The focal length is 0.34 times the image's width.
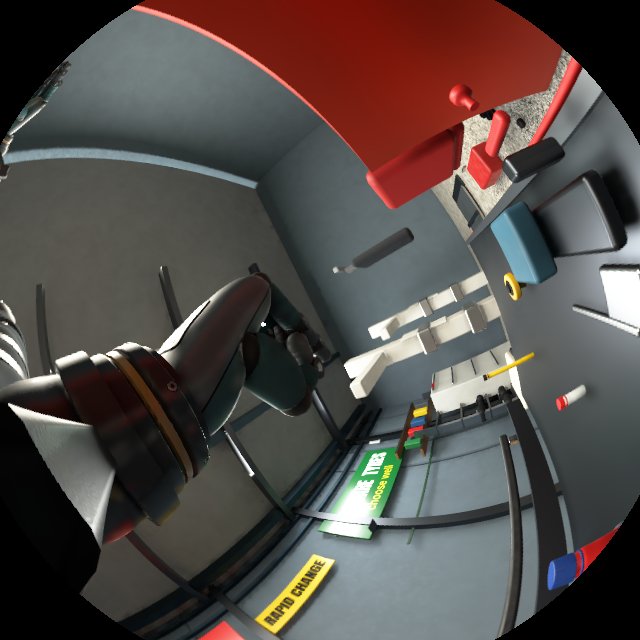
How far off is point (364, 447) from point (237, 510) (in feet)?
9.430

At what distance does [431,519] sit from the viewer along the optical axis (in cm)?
150.5

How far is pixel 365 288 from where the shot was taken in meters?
5.211

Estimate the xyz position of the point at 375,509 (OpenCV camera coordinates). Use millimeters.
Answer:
(751, 2566, 2129)

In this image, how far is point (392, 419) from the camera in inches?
184.44

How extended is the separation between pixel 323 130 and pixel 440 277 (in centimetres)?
525.6

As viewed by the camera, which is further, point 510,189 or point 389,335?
point 389,335

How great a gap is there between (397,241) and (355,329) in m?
4.155

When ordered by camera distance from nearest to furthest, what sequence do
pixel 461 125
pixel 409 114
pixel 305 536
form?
pixel 409 114 → pixel 461 125 → pixel 305 536

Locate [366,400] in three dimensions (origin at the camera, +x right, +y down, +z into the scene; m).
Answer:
(1.300, 2.251, 5.776)

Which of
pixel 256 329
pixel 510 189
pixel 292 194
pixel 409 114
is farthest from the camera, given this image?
pixel 292 194

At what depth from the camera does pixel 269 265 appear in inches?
207.69

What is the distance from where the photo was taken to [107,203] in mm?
2212

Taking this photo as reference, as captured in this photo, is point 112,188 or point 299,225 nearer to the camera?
point 112,188

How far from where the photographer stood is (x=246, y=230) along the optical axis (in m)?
5.113

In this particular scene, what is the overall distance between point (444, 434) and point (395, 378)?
7.313 ft

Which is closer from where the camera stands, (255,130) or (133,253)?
(133,253)

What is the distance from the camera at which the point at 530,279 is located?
146 mm

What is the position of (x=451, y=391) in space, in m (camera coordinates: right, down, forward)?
(2.297, 1.249, 3.226)

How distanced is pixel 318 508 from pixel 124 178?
7160 mm

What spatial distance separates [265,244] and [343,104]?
560.5 cm

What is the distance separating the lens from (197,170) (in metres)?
4.401

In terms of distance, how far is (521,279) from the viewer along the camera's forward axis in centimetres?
17.0
